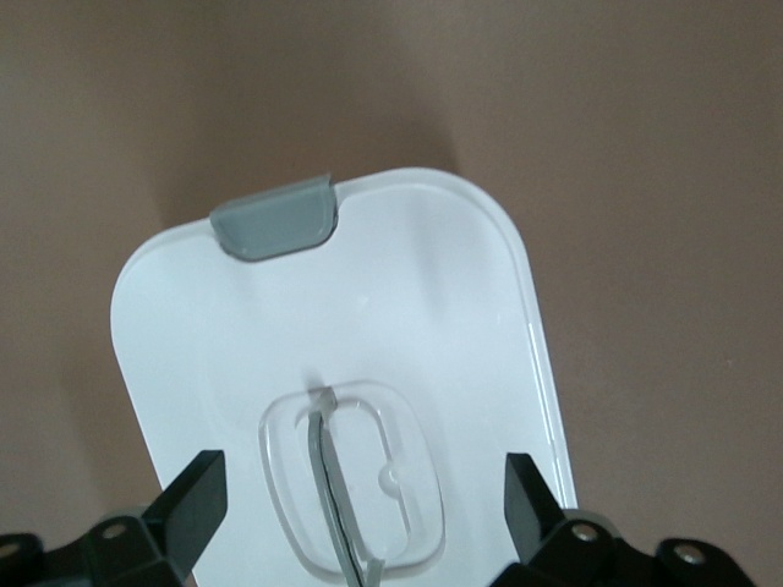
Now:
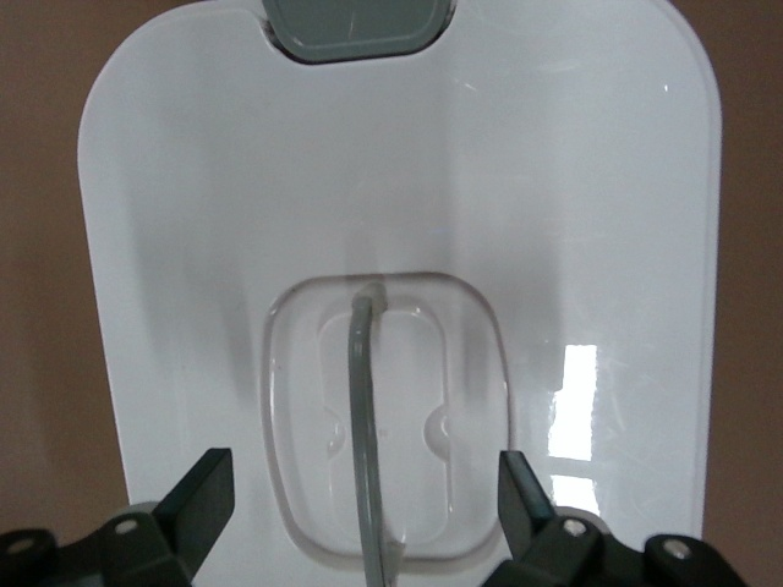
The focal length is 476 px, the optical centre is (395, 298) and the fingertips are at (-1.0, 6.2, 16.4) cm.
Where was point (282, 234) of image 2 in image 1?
[258, 371]
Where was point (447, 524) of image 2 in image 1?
[408, 541]
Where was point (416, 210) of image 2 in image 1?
[342, 343]
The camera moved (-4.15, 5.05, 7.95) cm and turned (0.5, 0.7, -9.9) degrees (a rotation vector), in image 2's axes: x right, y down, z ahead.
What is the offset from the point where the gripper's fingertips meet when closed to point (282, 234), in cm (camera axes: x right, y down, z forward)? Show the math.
Same point in image 1: (258, 371)
Lens distortion: small
Without the rotation = (258, 371) rotated by (-0.5, -0.7, 9.9) degrees = (241, 350)
Disparity in y = 350 − 234 = 116 px
Pixels from centre = 350 − 298 = 52 px
Depth = (focal length × move down − pixels from centre × move ahead) ÷ disparity = (476 × 5.05 − 52 × 7.95) ÷ 116 = (2403.8 − 413.4) ÷ 116 = 1990.4 ÷ 116 = 17.2 cm
Right of the camera = (x − centre x) × depth ÷ focal length = (282 − 395) × 17.2 ÷ 476 = -4.1 cm
Down from the camera = (y − centre y) × depth ÷ focal length = (234 − 298) × 17.2 ÷ 476 = -2.3 cm
From the fingertips = (right, down, depth) − fingertips = (-4.1, -2.3, 17.2) − (-1.0, 6.2, 16.4) = (-3.1, -8.5, 0.8) cm
Would the fingertips close on that exact spot? no
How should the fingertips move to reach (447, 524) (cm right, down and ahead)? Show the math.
Same point in image 1: (408, 541)
Lens distortion: small
Without the rotation = (408, 541) rotated by (-0.5, -0.7, 9.9) degrees = (360, 544)
Disparity in x = 360 − 447 = -87 px
Pixels from centre = 360 − 395 = -35 px
Depth = (focal length × move right − pixels from centre × move ahead) ÷ disparity = (476 × (-4.15) − (-35) × 7.95) ÷ (-87) = (-1975.4 − (-278.25)) ÷ (-87) = -1697.15 ÷ (-87) = 19.5 cm
Right of the camera = (x − centre x) × depth ÷ focal length = (447 − 395) × 19.5 ÷ 476 = 2.1 cm
Down from the camera = (y − centre y) × depth ÷ focal length = (524 − 298) × 19.5 ÷ 476 = 9.3 cm
From the fingertips = (right, down, depth) − fingertips = (2.1, 9.3, 19.5) − (-1.0, 6.2, 16.4) = (3.1, 3.1, 3.1) cm
Would the fingertips close on that exact spot? no
